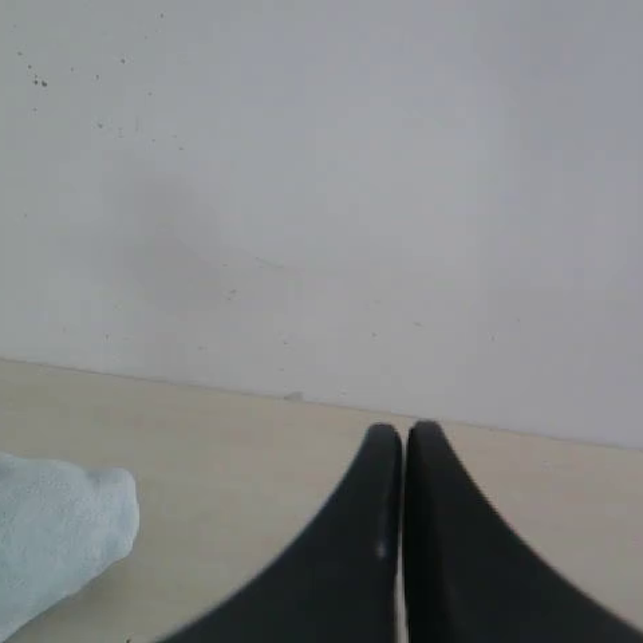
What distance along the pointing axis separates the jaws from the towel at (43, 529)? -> 20.2 centimeters
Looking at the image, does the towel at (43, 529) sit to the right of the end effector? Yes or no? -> no
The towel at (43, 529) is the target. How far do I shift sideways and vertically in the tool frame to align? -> left by 20.1 centimeters, down by 18.0 centimeters
